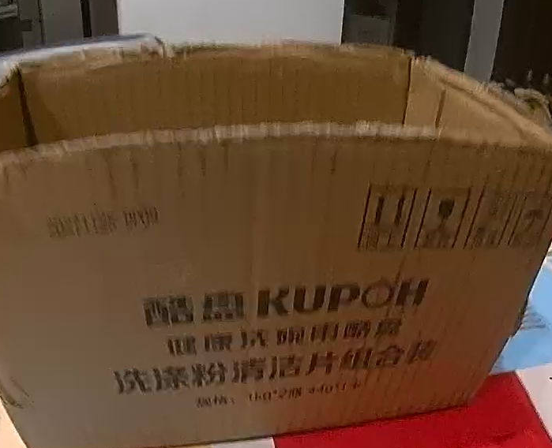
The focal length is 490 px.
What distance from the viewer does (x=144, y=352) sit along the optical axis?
165mm

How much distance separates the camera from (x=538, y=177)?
15.9cm

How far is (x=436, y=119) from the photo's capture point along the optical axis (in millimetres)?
266

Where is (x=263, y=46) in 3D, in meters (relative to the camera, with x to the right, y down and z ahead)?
(-0.005, -0.100, 0.260)

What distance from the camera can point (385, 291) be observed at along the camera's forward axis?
0.569 feet

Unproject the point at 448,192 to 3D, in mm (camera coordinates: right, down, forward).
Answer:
(57, -13, 155)

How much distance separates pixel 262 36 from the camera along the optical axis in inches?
49.71

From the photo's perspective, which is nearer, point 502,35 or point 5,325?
point 5,325

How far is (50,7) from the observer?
1251mm

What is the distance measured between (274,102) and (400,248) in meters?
0.144

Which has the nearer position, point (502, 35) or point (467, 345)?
point (467, 345)

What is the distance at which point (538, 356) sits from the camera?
27.9 centimetres

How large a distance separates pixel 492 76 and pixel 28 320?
2577 mm

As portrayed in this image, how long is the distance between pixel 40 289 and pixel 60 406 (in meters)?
0.062

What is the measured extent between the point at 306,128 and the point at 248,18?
1219mm

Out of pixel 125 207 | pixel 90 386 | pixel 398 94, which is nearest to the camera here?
pixel 125 207

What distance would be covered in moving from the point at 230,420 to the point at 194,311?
0.222 ft

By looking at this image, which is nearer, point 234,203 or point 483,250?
point 234,203

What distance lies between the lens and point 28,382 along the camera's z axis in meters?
0.160

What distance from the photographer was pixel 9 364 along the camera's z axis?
0.153 metres

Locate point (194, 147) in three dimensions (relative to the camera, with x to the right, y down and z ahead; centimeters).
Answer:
(-2.1, -2.1, 13.0)

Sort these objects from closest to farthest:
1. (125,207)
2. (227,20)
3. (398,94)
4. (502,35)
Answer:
(125,207), (398,94), (227,20), (502,35)

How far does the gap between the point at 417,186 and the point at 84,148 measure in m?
0.099
